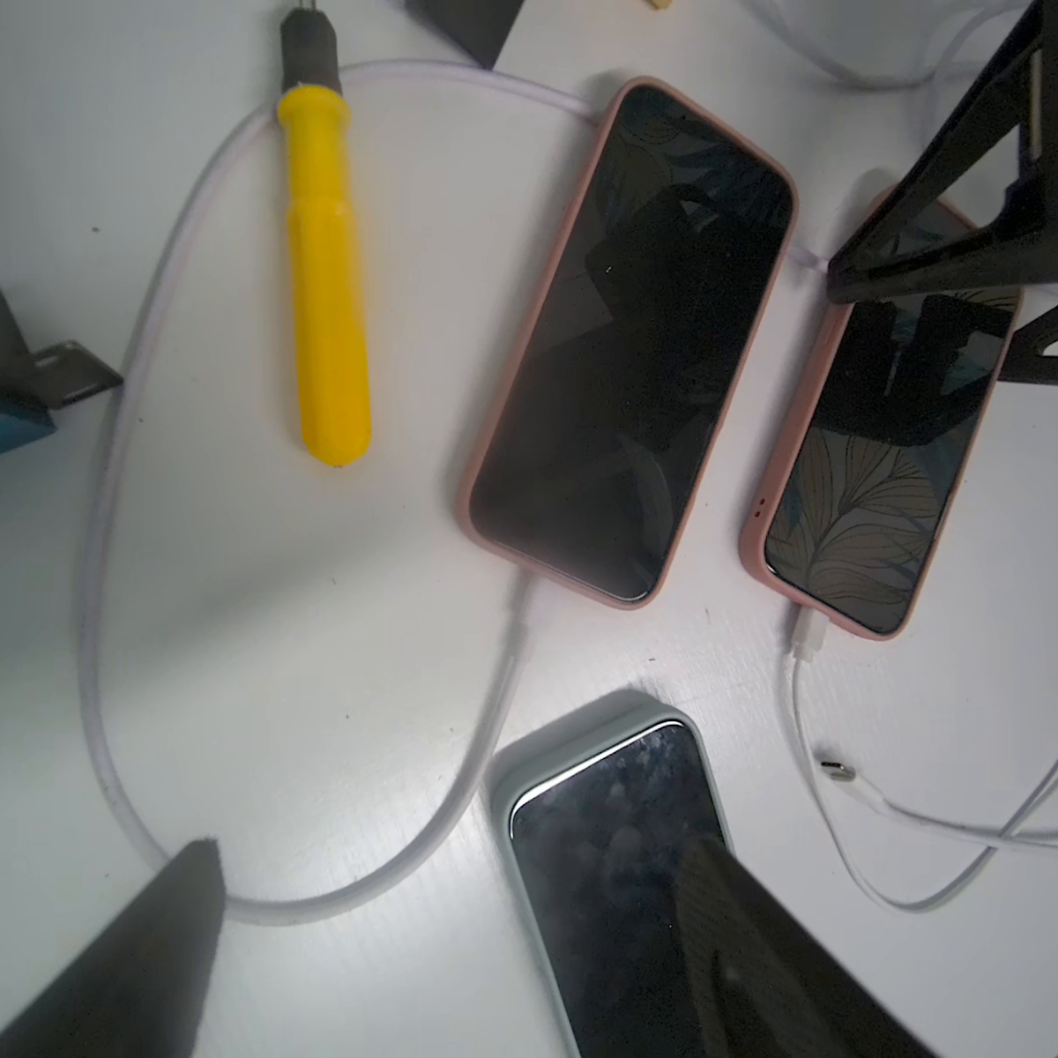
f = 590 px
Question: Actual length of the pink rubbery case @ (629, 339), please. Use inches. Leave out the unit.
Answer: 5.8

Question: What is the depth value of the pale grey case @ (611, 880)? Use inches. Leave out the unit.
Answer: 7.4

Question: Which is nearer to us in this shot, the pink rubbery case @ (629, 339) or the yellow-handled screwdriver?
Answer: yellow-handled screwdriver

Question: Find the distance between the yellow-handled screwdriver @ (327, 274) and the pale grey case @ (611, 880). Use inches. Leave out the unit.
Answer: 7.5

